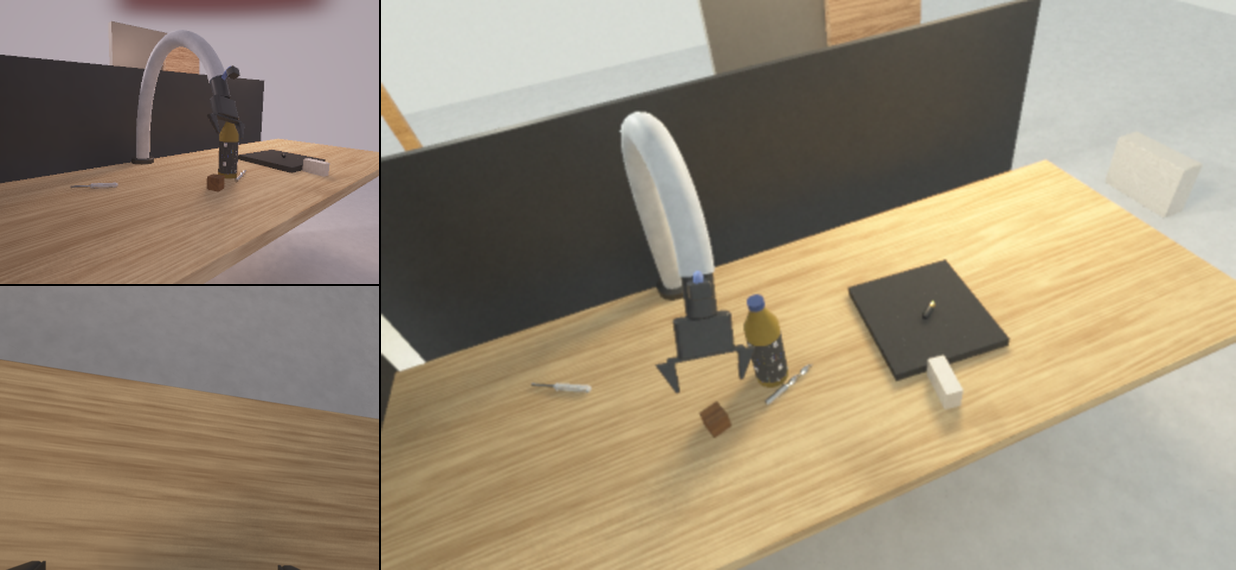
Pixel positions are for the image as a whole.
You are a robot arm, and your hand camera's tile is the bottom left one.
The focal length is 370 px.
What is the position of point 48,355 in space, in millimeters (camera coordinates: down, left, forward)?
(-250, 486, 1264)

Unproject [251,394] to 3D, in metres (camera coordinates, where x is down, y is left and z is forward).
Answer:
(-0.130, -0.237, 1.405)

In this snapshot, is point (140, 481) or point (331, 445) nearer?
point (140, 481)

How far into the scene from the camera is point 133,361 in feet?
4.398

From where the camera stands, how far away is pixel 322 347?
5.331 ft

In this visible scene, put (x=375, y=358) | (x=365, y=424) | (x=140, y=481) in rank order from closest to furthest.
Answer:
(x=140, y=481)
(x=365, y=424)
(x=375, y=358)

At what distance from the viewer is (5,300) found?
1.325 meters

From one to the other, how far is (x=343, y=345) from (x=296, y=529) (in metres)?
1.523

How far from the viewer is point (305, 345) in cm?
160.2

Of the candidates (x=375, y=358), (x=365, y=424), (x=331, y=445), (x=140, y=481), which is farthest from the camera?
(x=375, y=358)

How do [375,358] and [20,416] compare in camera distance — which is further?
[375,358]

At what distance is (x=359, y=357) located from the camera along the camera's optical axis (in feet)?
5.423

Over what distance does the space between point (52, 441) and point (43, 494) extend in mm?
49

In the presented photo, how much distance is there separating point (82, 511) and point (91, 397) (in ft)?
0.365

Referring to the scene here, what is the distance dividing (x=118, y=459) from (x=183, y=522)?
81 mm

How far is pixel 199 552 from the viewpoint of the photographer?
0.313 meters

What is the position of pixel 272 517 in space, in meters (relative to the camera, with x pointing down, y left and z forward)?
(0.084, -0.077, 0.344)

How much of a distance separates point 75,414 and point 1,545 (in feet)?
0.412

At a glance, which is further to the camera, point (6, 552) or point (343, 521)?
point (343, 521)

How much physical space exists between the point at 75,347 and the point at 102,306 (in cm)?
22.7

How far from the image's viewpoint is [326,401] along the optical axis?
1484mm

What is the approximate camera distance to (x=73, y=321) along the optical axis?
1357 millimetres

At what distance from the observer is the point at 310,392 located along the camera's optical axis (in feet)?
4.865
